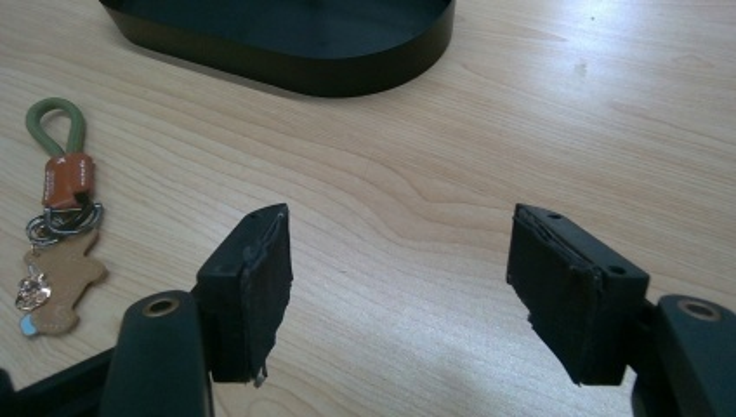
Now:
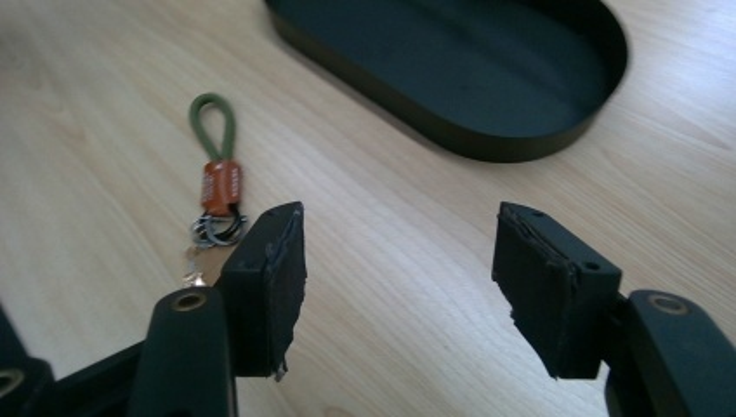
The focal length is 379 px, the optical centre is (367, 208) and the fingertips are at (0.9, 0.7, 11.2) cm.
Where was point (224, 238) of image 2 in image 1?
[71, 228]
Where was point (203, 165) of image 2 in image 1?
[44, 165]
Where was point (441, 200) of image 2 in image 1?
[315, 139]
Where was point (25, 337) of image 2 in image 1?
out of view
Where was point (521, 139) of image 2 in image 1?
[388, 53]
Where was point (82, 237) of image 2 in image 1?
out of view
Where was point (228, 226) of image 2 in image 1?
[75, 215]
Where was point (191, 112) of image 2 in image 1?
[29, 118]
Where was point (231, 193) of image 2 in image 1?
[78, 182]
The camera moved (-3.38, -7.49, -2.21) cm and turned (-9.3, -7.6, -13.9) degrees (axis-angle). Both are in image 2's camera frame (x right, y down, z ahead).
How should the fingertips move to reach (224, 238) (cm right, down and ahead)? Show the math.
Same point in image 1: (71, 228)
Lens distortion: small
Corrected for the turn = (71, 228) rotated by (9.3, 7.6, 13.9) degrees = (151, 107)
Disparity in y = 107 - 238 = -131 px
Pixels from centre = 107 - 208 = -101 px
Depth = (focal length * move down - pixels from centre * move ahead) / disparity = (379 * (-7.49) - (-101) * (-2.21)) / (-131) = (-2838.71 - 223.21) / (-131) = -3061.92 / (-131) = 23.4 cm
Right of the camera = (x - centre x) * depth / focal length = (224 - 367) * 23.4 / 379 = -8.8 cm
Down from the camera = (y - centre y) * depth / focal length = (238 - 208) * 23.4 / 379 = 1.9 cm
Offset = (right, down, depth) - fingertips = (-8.8, 1.9, 23.4) - (0.9, 0.7, 11.2) = (-9.7, 1.2, 12.2) cm
Would the fingertips close on that exact spot? no
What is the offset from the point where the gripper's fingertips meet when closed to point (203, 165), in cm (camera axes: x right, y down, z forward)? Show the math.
Same point in image 1: (44, 165)
Lens distortion: small
Corrected for the turn = (44, 165) rotated by (9.3, 7.6, 13.9) degrees = (135, 41)
Disparity in y = 41 - 165 = -124 px
Pixels from centre = 41 - 208 = -167 px
Depth = (focal length * move down - pixels from centre * move ahead) / disparity = (379 * (-7.49) - (-167) * (-2.21)) / (-124) = (-2838.71 - 369.07) / (-124) = -3207.78 / (-124) = 25.9 cm
Right of the camera = (x - centre x) * depth / focal length = (203 - 367) * 25.9 / 379 = -11.2 cm
Down from the camera = (y - centre y) * depth / focal length = (165 - 208) * 25.9 / 379 = -2.9 cm
Offset = (right, down, depth) - fingertips = (-11.2, -2.9, 25.9) - (0.9, 0.7, 11.2) = (-12.1, -3.6, 14.7) cm
Would the fingertips close on that exact spot? no
